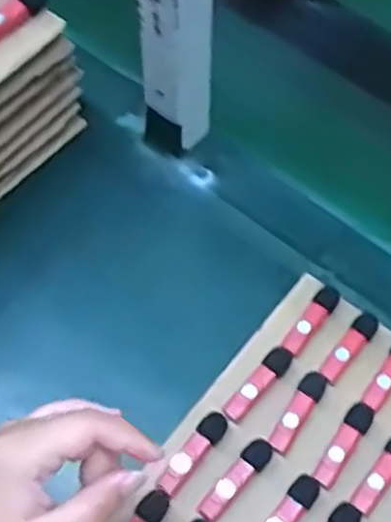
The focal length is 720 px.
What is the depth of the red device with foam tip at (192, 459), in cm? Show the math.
Edges: (223, 414), (162, 489)
Physical span ~ 6.9 cm
Apparent span = sqrt((223 - 162)**2 + (489 - 414)**2) = 97 px
Depth = focal length * physical span / apparent span = 720 * 6.9 / 97 = 51.2 cm
